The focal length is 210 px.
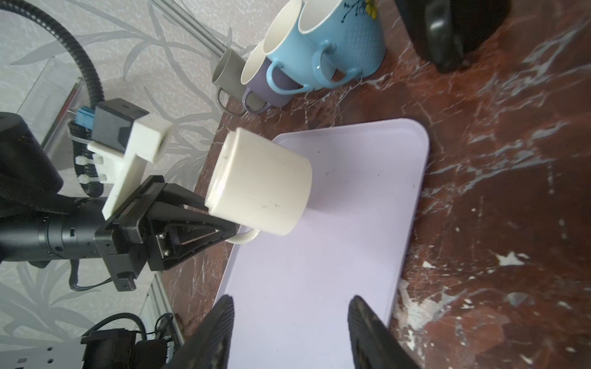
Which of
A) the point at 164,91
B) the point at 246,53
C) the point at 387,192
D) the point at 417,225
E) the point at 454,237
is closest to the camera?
the point at 454,237

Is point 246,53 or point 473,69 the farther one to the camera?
point 246,53

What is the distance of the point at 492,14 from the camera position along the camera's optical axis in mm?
183

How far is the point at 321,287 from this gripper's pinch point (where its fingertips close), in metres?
0.159

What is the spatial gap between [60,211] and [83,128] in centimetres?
7.9

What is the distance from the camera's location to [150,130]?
0.524ft

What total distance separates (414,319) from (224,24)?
0.789m

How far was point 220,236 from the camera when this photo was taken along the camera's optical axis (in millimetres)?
226

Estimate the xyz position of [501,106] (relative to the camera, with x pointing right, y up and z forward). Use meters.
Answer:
(0.180, 0.063, 0.175)

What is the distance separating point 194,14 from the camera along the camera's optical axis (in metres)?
0.633

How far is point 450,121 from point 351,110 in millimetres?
123

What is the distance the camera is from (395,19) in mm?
289

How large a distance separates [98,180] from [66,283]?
0.619 metres

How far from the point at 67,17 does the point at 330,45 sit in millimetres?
693

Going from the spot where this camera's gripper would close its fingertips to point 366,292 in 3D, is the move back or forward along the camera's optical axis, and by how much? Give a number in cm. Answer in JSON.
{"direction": "forward", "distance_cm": 10.6}

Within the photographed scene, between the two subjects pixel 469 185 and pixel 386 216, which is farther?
pixel 386 216

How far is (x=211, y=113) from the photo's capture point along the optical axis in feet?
2.451

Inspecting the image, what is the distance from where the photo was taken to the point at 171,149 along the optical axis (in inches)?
26.81

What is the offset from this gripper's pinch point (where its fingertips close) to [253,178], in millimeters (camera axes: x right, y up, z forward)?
(-28, 57, 81)

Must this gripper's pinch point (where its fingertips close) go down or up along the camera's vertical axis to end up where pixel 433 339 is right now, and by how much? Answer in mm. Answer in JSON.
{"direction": "down", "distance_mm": 59}

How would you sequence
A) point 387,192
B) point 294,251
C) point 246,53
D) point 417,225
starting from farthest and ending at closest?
point 246,53 > point 294,251 > point 387,192 > point 417,225

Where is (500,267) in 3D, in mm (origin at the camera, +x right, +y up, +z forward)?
(150, -53, 146)

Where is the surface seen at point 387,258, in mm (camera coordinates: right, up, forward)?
(94, -64, 197)

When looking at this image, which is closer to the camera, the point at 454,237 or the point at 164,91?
the point at 454,237

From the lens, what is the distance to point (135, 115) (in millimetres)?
161

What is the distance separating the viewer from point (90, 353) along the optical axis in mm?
333

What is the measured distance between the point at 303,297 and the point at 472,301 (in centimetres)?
15.9
